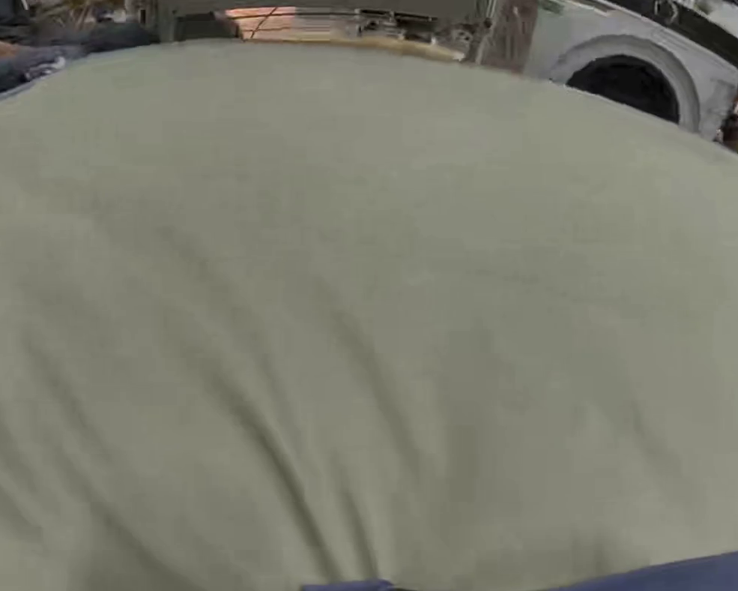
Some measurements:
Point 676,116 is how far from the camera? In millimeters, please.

925 mm

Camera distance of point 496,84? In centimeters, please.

51.5 cm

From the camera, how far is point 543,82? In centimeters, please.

63.3 cm

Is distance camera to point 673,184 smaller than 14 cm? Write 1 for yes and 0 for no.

0

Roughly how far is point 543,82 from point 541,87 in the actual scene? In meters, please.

0.073 m

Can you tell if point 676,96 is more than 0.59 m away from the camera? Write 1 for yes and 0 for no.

1

